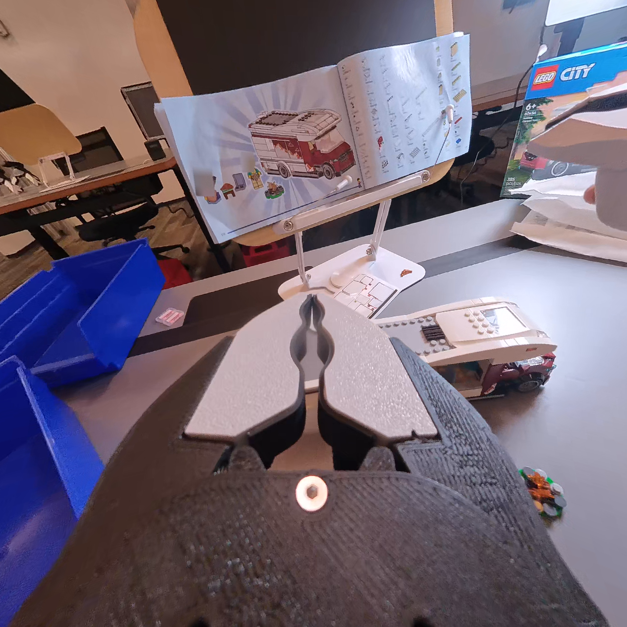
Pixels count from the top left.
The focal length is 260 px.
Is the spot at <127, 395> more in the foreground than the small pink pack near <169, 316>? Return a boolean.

True

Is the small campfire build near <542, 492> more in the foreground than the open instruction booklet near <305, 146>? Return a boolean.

True

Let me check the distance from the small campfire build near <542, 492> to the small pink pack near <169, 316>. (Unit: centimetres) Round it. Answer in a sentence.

The distance separating the small campfire build near <542, 492> and the small pink pack near <169, 316> is roughly 55 centimetres.

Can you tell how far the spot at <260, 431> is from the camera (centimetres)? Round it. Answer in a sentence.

From the lens, the spot at <260, 431> is about 6 centimetres away.

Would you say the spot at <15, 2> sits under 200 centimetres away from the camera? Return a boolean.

False

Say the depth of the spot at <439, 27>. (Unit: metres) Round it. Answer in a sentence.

The camera is separated from the spot at <439, 27> by 0.30 metres.

